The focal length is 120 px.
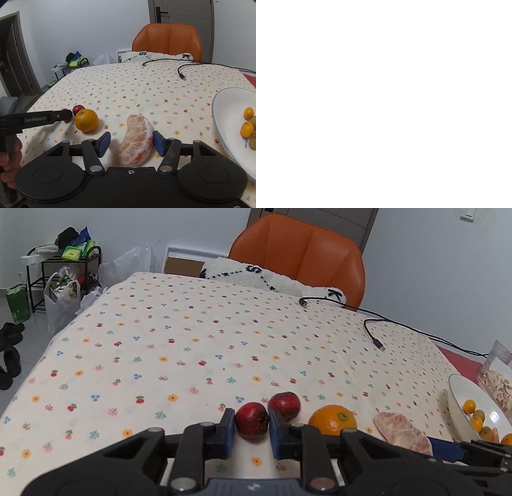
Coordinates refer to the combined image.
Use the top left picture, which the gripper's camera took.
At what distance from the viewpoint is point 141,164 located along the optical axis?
0.13m

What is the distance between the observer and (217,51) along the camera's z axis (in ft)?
3.70

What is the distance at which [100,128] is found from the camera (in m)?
0.19

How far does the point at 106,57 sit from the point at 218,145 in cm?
153.7

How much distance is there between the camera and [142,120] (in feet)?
0.48

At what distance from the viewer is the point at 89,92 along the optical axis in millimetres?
292

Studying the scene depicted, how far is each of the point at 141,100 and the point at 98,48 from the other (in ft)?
5.48

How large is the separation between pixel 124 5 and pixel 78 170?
1723mm

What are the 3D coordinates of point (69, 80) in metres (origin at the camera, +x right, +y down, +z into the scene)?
(-0.227, -0.091, 0.384)

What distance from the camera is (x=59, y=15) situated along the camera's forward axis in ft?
4.08

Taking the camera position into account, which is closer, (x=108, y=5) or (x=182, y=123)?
(x=182, y=123)

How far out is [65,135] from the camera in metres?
0.19

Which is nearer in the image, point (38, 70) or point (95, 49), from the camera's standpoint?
point (95, 49)

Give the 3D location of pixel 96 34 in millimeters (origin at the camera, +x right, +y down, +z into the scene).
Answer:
(-511, -1027, 1450)

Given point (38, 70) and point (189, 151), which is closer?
point (189, 151)

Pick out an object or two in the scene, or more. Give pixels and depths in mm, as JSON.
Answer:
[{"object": "veined pomelo wedge", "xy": [136, 142], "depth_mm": 122}]

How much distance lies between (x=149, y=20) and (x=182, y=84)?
1407mm

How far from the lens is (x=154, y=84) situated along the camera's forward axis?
0.29m
